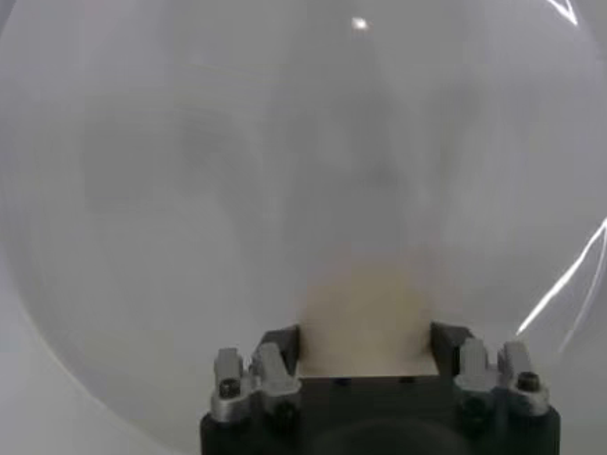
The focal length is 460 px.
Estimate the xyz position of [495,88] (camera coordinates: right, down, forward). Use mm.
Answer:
(109, -79, 250)

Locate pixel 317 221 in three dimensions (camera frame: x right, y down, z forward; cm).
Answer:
(0.8, -0.3, 24.4)

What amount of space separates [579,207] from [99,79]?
266mm

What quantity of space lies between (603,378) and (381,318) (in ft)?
0.488

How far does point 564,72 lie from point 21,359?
32.8cm

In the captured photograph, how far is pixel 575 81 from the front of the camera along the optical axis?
0.250 meters

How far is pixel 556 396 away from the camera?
247mm

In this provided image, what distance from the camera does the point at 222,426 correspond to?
140 mm

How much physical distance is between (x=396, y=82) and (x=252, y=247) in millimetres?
118

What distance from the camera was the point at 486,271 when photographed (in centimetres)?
24.5

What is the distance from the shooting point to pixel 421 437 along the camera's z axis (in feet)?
0.407

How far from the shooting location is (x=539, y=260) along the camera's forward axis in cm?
24.5

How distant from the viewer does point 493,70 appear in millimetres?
250

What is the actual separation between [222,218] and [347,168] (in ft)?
0.231

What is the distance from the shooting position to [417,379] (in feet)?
0.515

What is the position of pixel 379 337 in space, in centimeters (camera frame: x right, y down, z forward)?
(3.7, 5.3, 21.7)

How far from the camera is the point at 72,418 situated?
23.8 centimetres

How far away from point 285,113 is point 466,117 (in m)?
0.100
